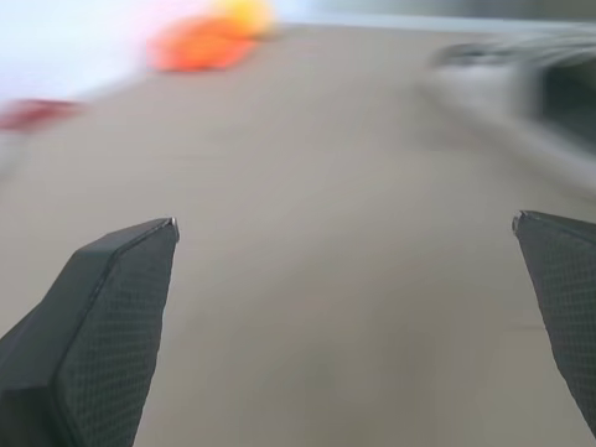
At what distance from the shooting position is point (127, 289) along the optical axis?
0.248ft

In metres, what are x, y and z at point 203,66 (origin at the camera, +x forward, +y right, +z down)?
(0.723, -0.140, -0.234)

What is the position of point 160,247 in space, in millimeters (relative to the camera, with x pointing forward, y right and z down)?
(93, -26, 4)

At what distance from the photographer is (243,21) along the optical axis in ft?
2.588

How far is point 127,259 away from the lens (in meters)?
0.076

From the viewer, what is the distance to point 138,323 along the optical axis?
0.265 feet

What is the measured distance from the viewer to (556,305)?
0.087 metres

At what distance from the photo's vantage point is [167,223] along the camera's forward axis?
9.8cm

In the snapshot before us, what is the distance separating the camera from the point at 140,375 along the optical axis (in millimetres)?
82

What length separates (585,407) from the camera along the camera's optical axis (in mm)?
78

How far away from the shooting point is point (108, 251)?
74mm

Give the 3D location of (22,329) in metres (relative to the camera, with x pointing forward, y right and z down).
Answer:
(0.062, -0.035, 0.013)
